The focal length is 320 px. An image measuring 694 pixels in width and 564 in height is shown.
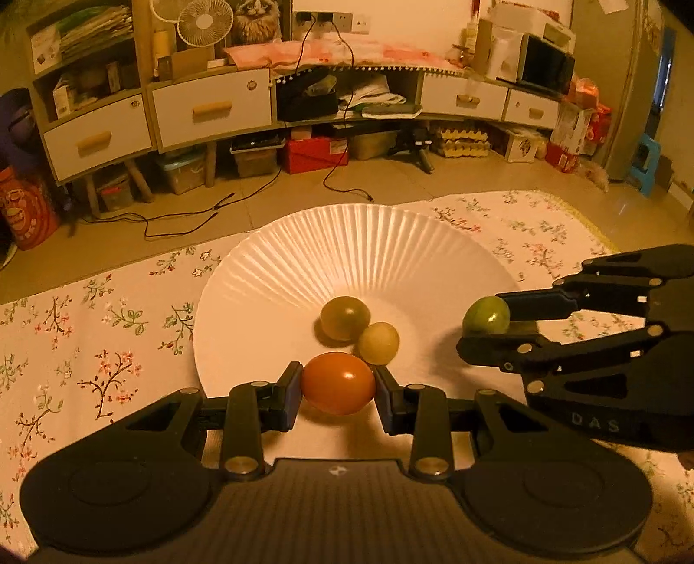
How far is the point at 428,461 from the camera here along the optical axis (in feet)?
0.200

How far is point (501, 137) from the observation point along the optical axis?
109.3 cm

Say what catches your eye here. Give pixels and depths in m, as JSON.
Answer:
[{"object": "orange fruit", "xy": [338, 383], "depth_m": 0.125}, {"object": "cloth", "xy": [87, 330], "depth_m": 0.176}, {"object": "green fruit", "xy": [486, 315], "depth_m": 0.146}, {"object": "white ribbed plate", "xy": [347, 243], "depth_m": 0.211}]

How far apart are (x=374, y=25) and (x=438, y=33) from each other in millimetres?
264

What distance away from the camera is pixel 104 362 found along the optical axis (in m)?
0.162

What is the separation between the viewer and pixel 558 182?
3.542ft

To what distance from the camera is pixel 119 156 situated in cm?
66.3

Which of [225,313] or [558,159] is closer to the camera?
[225,313]

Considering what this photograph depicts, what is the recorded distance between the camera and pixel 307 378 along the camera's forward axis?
0.130 meters

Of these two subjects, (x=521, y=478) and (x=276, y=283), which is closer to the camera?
(x=521, y=478)

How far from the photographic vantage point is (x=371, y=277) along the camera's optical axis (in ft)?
0.680

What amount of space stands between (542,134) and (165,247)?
1.556 meters

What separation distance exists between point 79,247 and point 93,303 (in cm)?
76.7

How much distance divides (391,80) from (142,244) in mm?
883

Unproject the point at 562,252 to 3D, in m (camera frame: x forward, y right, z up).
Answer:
(0.251, 0.215, 0.042)

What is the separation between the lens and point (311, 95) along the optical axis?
757mm

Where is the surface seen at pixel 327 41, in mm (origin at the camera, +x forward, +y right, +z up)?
(745, -29, 765)

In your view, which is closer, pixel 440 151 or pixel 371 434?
pixel 371 434
